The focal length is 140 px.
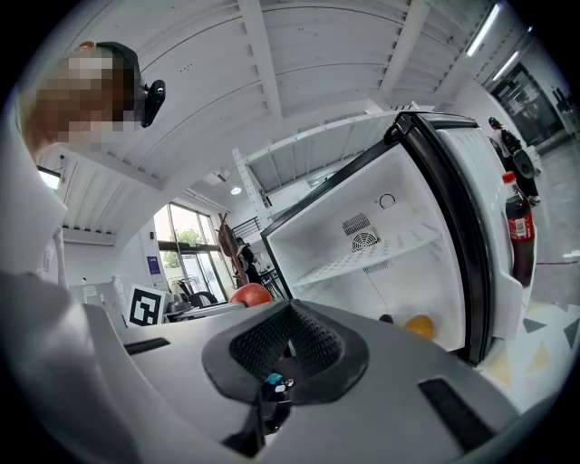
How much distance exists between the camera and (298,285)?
35.8cm

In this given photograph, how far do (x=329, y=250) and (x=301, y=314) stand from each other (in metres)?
0.430

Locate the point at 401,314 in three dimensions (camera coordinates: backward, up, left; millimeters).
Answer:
(-326, -256, -349)

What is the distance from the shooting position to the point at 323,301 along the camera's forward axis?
1.382ft

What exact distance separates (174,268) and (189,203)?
9.114ft

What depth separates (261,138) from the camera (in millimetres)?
1542

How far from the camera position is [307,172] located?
139.6 cm

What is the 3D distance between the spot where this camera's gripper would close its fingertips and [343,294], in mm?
470

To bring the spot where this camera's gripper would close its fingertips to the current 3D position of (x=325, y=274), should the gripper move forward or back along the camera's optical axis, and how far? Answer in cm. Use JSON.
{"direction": "forward", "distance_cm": 21.3}

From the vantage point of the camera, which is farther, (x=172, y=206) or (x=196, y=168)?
(x=172, y=206)

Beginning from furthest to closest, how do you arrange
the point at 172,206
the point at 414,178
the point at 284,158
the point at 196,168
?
the point at 172,206, the point at 196,168, the point at 284,158, the point at 414,178

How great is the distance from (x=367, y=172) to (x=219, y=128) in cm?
195.9

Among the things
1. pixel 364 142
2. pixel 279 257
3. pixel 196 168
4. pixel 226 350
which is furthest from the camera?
pixel 196 168

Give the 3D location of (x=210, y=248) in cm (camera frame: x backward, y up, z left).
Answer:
(-533.5, -65.8, 340.6)

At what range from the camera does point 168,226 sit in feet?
11.612

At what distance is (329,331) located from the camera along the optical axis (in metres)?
0.065

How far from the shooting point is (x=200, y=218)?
216.82 inches

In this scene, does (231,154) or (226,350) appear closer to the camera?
(226,350)

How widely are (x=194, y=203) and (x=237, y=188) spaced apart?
6.318 ft

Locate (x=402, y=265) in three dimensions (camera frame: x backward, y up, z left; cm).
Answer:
(-34.5, -9.7, -34.2)

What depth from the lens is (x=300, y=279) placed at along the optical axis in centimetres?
38.9

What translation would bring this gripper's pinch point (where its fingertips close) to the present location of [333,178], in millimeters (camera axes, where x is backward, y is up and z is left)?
(-136, 158, -89)

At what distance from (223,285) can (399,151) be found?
6.096m

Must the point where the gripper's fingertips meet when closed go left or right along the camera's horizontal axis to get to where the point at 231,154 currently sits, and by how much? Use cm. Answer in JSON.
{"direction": "left", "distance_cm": 76.9}

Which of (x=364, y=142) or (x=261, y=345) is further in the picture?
(x=364, y=142)

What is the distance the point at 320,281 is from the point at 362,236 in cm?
20.4

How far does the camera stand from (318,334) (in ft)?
0.235
